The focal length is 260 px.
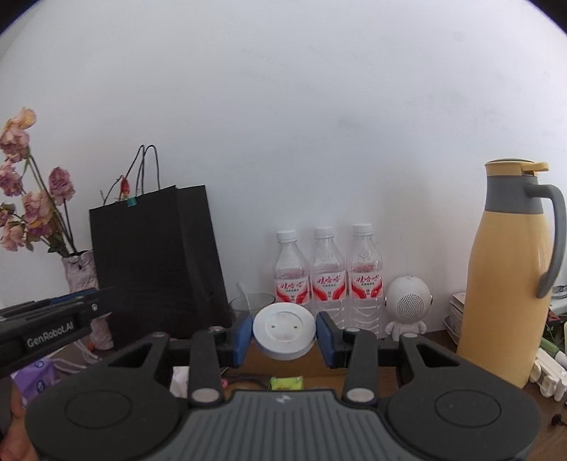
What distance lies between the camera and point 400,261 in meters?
0.453

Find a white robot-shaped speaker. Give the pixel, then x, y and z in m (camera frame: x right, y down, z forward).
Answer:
[409, 307], at (0.204, 0.084, 0.392)

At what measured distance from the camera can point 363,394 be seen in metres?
0.057

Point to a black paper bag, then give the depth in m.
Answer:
(156, 262), 0.409 m

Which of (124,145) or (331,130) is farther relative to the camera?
(124,145)

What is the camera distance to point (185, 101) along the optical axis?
1.483 ft

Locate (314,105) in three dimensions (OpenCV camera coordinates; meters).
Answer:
(0.054, -0.270, 0.418)

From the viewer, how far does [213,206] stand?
1.604ft

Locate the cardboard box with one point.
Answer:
[283, 365]

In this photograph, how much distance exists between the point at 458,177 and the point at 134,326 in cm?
68.9

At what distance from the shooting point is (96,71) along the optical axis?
463 mm

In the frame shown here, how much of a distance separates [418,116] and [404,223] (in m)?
0.206

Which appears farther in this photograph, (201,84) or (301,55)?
(201,84)

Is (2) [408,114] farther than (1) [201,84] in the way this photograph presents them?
No

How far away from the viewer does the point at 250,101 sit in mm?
434

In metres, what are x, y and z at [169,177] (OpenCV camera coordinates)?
(-0.238, -0.162, 0.491)

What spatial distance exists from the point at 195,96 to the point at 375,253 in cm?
46.4

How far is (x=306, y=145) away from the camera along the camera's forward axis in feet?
1.434

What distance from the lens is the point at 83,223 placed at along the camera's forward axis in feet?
1.826

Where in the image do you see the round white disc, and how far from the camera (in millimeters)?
[284, 331], 136 millimeters

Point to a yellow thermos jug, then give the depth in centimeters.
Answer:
[510, 276], 22.4 centimeters

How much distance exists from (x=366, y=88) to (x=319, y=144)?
0.146m
